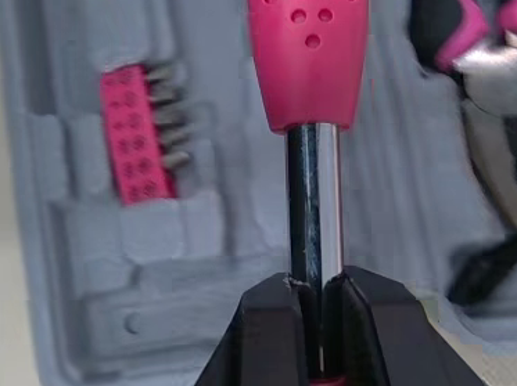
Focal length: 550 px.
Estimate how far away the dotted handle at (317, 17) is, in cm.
10.0
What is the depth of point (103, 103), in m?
0.18
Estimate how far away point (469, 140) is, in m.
0.16
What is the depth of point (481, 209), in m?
0.16
